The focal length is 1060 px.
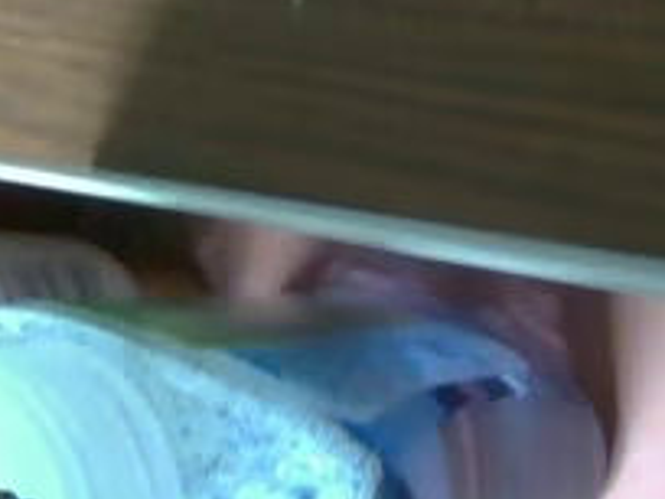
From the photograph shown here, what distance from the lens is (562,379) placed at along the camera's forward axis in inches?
7.85

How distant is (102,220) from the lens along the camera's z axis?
251 mm

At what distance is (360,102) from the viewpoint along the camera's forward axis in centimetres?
23.3

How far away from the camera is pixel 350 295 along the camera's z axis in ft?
0.759

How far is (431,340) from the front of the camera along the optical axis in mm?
180

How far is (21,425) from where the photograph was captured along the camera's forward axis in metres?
0.114

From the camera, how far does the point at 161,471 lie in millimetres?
116

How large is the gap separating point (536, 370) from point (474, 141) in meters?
0.052

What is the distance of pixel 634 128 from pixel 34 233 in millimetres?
126

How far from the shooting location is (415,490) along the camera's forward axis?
0.425 ft

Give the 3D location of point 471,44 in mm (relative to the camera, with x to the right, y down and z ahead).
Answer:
(30, -43, 220)

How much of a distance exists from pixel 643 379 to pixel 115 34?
15.4 cm

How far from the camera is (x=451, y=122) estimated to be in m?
0.222

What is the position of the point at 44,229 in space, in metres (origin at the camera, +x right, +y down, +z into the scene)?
(-0.061, -0.004, 0.235)

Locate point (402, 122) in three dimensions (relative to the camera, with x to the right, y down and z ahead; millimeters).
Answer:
(16, -28, 227)
